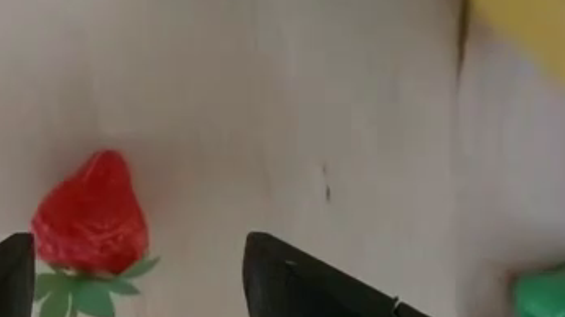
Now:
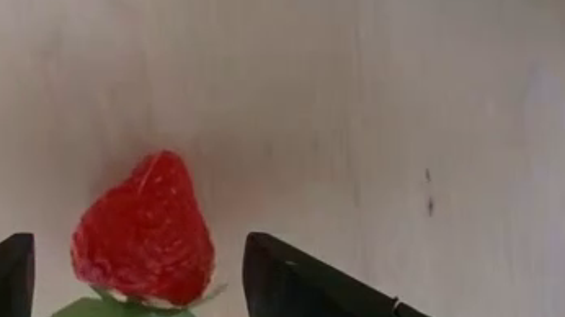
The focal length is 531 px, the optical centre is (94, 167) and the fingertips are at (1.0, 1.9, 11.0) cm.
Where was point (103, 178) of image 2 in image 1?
[55, 173]
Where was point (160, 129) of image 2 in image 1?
[103, 133]
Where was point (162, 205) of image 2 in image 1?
[104, 193]
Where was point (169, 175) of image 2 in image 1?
[109, 169]
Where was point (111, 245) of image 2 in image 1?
[62, 228]
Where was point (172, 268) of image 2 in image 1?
[111, 244]
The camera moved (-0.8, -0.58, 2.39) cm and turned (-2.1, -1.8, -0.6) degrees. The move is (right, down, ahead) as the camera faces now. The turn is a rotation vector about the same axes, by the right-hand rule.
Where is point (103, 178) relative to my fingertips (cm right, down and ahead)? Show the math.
Match in image 1: (55, 173)
Lens distortion: small
Without the rotation = (55, 173) rotated by (2.1, 1.8, 0.6) degrees = (72, 153)
Parallax in x = 72 - 103 = -31 px
Pixels from centre = 72 - 94 = -22 px
Depth = (focal length * move right - pixels from centre * move ahead) / parallax = (531 * (-0.8) - (-22) * 2.39) / (-31) = (-424.8 - (-52.58)) / (-31) = -372.22 / (-31) = 12.0 cm
Right of the camera = (x - centre x) * depth / focal length = (103 - 94) * 12.0 / 531 = 0.2 cm
Down from the camera = (y - centre y) * depth / focal length = (178 - 167) * 12.0 / 531 = 0.2 cm
From the fingertips = (right, down, depth) - fingertips = (0.2, 0.2, 12.0) - (1.0, 1.9, 11.0) = (-0.8, -1.7, 1.0) cm
Between the fingers? no
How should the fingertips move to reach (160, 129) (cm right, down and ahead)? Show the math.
Match in image 1: (103, 133)
Lens distortion: small
Without the rotation = (103, 133) rotated by (2.1, 1.8, 0.6) degrees = (120, 114)
Parallax in x = 120 - 160 = -40 px
Pixels from centre = 120 - 94 = 26 px
Depth = (focal length * move right - pixels from centre * move ahead) / parallax = (531 * (-0.8) - 26 * 2.39) / (-40) = (-424.8 - 62.14) / (-40) = -486.94 / (-40) = 12.2 cm
Right of the camera = (x - centre x) * depth / focal length = (160 - 94) * 12.2 / 531 = 1.5 cm
Down from the camera = (y - centre y) * depth / focal length = (129 - 167) * 12.2 / 531 = -0.9 cm
From the fingertips = (right, down, depth) - fingertips = (1.5, -0.9, 12.2) - (1.0, 1.9, 11.0) = (0.5, -2.8, 1.2) cm
Between the fingers? no
